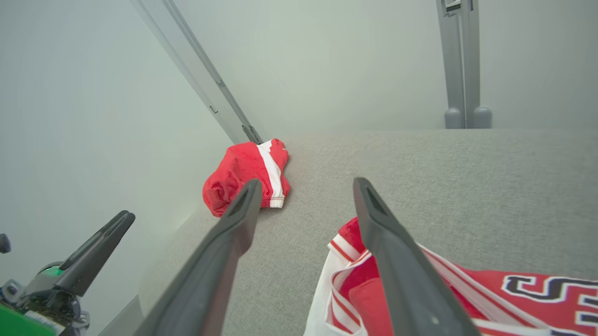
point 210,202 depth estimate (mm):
371
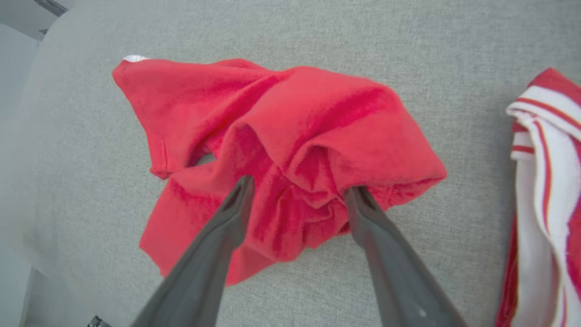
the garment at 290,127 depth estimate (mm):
98
